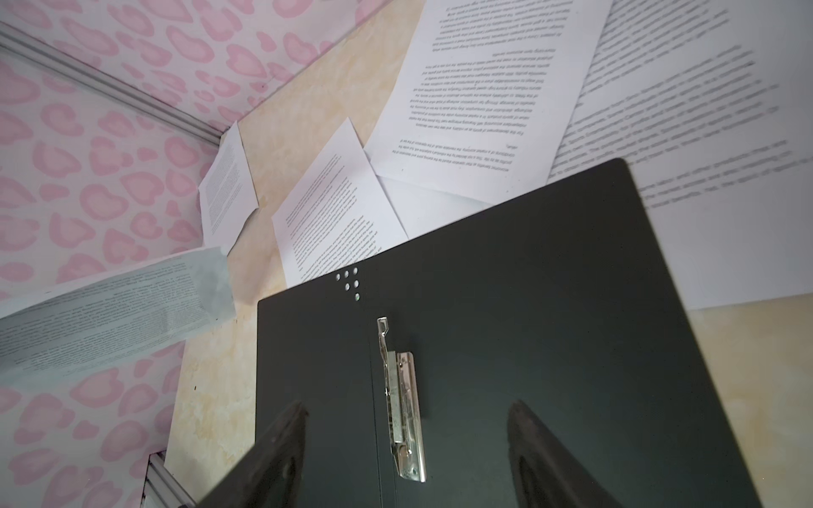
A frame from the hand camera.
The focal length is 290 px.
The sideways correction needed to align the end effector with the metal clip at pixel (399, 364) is 0.2 cm to the left.
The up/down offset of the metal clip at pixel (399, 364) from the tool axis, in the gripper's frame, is 12.5 cm down.
